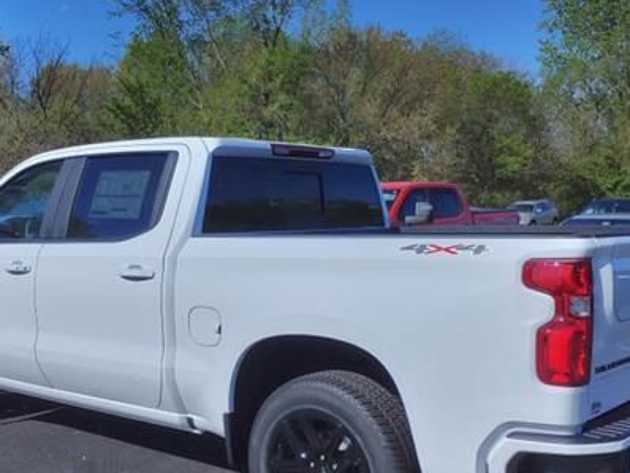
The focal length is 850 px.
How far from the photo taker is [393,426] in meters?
3.41

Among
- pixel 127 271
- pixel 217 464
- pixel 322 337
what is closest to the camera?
pixel 322 337

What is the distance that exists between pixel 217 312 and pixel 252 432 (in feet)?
1.91

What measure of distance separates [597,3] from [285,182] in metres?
47.5

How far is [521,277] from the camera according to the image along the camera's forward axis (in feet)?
10.0

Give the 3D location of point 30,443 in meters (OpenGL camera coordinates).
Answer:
(-1.91, -1.39, -5.59)

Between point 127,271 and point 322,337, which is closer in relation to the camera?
point 322,337

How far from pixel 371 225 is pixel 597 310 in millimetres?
2539

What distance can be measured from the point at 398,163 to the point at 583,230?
104 ft

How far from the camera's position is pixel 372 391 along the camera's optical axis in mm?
3510

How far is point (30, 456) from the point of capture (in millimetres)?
5317

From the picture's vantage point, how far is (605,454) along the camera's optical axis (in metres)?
3.04

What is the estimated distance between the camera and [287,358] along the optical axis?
400 centimetres

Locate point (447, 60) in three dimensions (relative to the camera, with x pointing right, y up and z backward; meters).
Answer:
(7.00, 9.31, -45.69)

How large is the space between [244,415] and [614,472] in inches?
69.0

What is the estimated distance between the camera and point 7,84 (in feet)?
137

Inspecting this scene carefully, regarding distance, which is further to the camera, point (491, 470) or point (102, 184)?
point (102, 184)

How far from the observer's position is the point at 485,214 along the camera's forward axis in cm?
1795

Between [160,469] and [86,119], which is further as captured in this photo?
[86,119]

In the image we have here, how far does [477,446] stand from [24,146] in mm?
28038

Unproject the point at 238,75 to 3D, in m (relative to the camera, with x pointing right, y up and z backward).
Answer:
(-3.04, 6.37, -33.74)

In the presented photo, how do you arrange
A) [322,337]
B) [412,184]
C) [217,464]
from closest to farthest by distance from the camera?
[322,337] < [217,464] < [412,184]

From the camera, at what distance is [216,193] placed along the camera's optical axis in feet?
14.5
